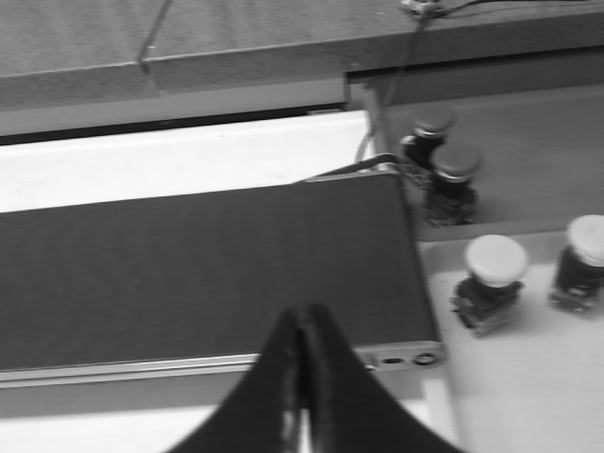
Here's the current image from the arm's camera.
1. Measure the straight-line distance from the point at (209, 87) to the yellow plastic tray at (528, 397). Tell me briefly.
It's about 432 mm.
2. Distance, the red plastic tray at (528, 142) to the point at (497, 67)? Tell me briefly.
~98 mm
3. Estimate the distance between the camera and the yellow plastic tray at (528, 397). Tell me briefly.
Somewhere near 305 mm.
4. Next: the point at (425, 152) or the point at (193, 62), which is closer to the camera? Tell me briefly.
The point at (425, 152) is closest.
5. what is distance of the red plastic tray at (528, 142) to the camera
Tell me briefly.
Approximately 474 mm.
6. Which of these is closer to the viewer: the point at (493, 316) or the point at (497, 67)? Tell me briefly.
The point at (493, 316) is the nearer one.
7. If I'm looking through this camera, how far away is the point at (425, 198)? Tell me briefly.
I'd say 439 mm.
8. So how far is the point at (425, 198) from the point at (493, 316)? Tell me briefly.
Approximately 145 mm.
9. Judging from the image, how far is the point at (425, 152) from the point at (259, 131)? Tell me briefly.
Approximately 216 mm.
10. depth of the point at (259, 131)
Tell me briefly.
Its depth is about 554 mm.
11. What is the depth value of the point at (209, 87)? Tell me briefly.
About 530 mm.
